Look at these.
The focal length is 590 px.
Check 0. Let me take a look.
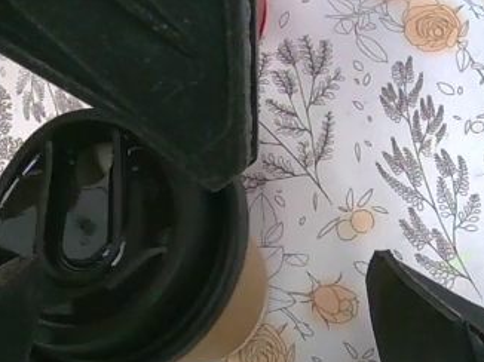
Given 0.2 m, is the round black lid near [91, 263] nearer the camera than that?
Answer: Yep.
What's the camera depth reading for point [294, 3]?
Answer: 0.308 m.
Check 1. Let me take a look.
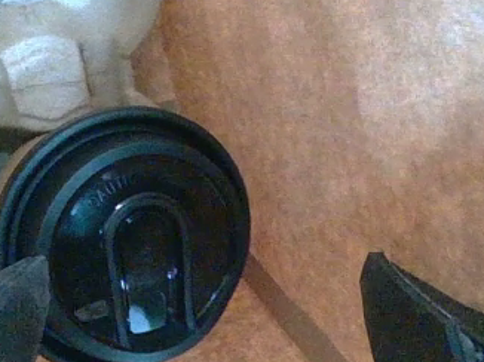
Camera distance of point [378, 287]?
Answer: 0.140 m.
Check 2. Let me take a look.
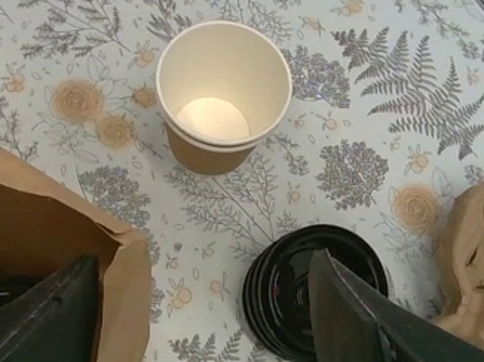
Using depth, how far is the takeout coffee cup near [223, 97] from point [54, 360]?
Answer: 0.371 m.
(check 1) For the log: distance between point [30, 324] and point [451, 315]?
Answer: 0.091 m.
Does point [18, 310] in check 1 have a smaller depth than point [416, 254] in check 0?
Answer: Yep.
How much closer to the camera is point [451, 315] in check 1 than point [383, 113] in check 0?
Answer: 0.173 m.
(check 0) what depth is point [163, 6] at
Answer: 0.113 m.
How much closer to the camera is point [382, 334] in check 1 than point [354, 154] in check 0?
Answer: 0.138 m.
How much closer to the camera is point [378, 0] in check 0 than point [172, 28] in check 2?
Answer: 0.204 m.
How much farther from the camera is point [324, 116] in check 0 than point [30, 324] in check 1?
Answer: 0.150 m.
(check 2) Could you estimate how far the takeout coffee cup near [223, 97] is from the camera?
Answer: 0.461 m.
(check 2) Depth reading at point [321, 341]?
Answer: 0.135 m.
